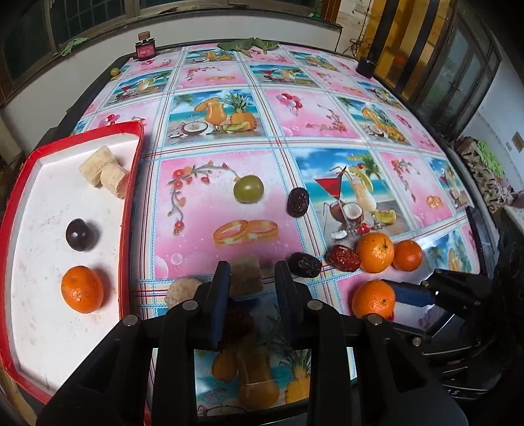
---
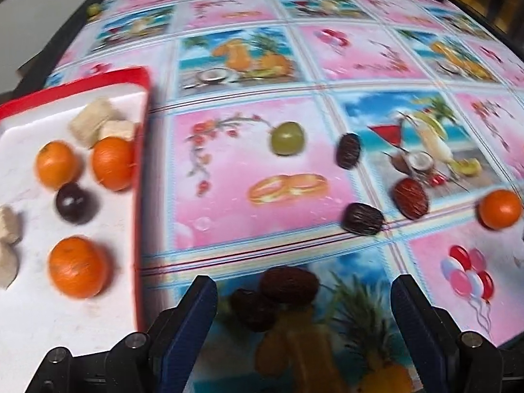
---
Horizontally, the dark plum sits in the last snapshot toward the left.
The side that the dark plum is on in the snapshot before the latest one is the left.
